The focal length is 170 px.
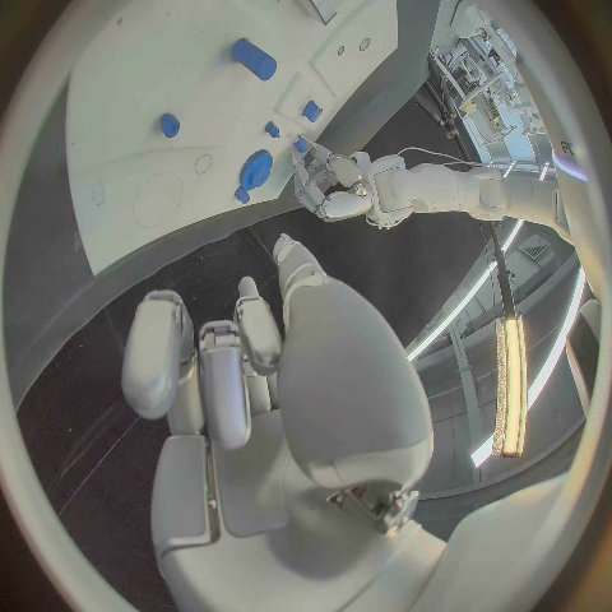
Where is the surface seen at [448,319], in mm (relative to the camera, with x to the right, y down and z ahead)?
(1958, 140, 1799)

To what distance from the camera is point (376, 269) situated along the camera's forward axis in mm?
1039

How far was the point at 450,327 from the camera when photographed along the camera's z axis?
78.44 inches

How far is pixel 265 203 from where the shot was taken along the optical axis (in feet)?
1.290

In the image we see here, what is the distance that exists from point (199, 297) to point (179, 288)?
0.103 metres

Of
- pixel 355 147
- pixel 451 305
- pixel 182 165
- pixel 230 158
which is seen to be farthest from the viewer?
pixel 451 305

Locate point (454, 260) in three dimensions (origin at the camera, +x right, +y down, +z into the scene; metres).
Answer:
(1.125, -0.266, 0.950)

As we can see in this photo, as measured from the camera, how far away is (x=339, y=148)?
17.07 inches

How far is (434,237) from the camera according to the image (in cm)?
92.4

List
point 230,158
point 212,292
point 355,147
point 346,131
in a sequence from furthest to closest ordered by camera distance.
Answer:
point 212,292
point 355,147
point 346,131
point 230,158

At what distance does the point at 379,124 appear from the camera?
17.86 inches

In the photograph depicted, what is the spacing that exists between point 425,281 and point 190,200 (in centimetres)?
131.8

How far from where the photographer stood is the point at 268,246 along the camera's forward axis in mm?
1049

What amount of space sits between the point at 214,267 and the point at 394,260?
106.7cm

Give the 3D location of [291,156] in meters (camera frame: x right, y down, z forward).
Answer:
(-0.018, -0.242, 0.299)

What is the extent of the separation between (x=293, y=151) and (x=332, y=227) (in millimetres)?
737

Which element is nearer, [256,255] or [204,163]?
[204,163]

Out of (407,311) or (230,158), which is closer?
(230,158)

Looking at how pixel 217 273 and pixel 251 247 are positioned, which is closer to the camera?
pixel 217 273

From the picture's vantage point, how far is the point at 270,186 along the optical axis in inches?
13.61

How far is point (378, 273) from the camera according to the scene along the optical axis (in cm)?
104.5

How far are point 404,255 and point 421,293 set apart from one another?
0.893 feet

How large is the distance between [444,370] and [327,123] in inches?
113.21
